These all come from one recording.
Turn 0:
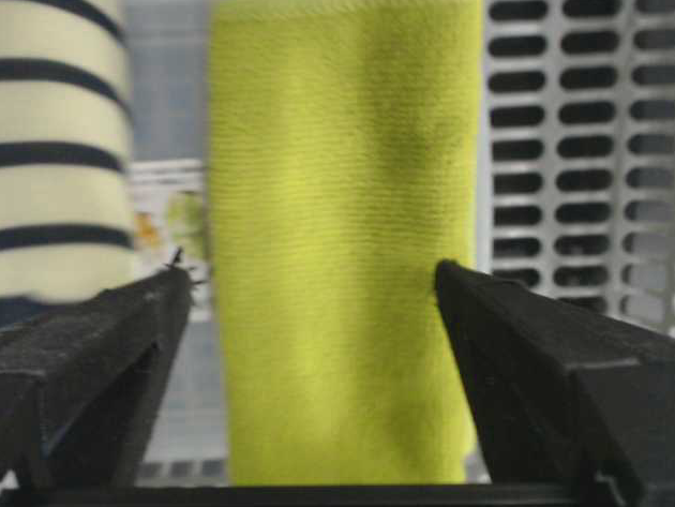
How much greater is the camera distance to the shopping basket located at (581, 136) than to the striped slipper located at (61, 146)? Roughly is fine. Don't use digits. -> Five inches.
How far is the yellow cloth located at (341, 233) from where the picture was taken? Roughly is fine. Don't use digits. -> Seven inches.
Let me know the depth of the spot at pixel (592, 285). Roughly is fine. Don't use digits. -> Twelve inches.
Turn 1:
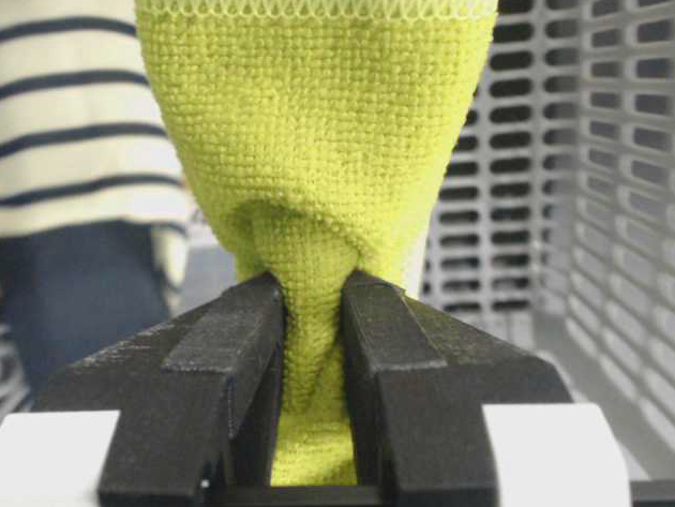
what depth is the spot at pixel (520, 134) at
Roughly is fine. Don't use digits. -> Fifteen inches.
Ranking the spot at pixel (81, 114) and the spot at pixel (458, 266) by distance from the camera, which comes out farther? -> The spot at pixel (458, 266).
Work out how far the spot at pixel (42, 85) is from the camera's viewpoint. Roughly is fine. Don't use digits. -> Ten inches.
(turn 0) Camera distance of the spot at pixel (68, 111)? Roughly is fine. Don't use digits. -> Seven inches.
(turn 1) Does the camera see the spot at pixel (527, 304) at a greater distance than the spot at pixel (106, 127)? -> Yes.
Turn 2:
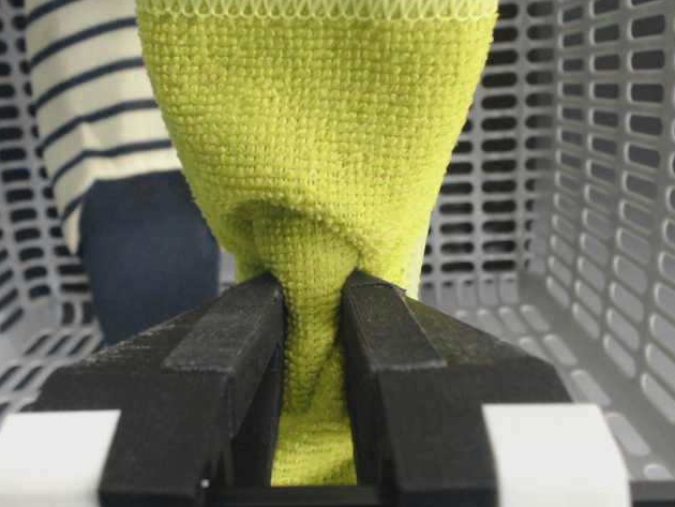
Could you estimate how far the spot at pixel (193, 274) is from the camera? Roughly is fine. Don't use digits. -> Fourteen inches.
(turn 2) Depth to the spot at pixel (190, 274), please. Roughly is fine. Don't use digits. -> Fourteen inches.
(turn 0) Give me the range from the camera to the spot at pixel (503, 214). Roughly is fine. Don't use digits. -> Twelve inches.
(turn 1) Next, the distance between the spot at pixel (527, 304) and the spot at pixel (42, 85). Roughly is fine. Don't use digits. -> Twelve inches.
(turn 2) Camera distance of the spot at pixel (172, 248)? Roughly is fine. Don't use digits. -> Fourteen inches.
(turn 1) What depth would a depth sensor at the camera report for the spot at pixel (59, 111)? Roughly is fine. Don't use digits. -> Ten inches.
